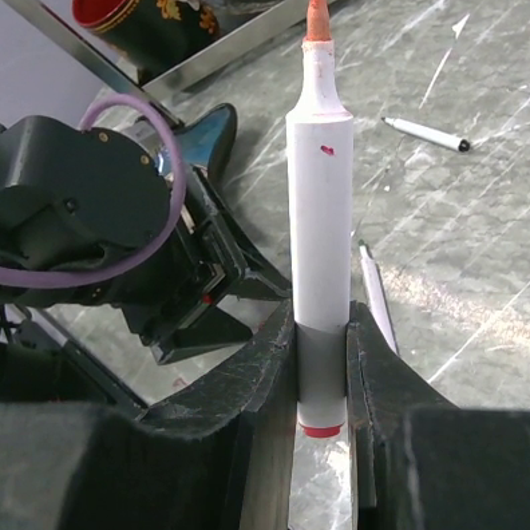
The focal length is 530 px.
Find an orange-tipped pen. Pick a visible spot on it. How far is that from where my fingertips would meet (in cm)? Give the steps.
Where the fingertips would meet: at (323, 315), depth ≈ 14.9 cm
Orange-tipped pen: at (320, 240), depth ≈ 11.2 cm
Forward = object depth − fingertip depth = 11.2 − 14.9 = -3.7 cm
Right of the fingertips ≈ 0.1 cm
Down from the fingertips ≈ -2.1 cm
Straight-line distance = √(forward² + right² + down²) = √((-3.7)² + 0.1² + (-2.1)²) = 4.3 cm
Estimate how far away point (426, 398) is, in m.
0.08
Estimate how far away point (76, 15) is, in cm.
52.8
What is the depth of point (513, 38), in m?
0.42
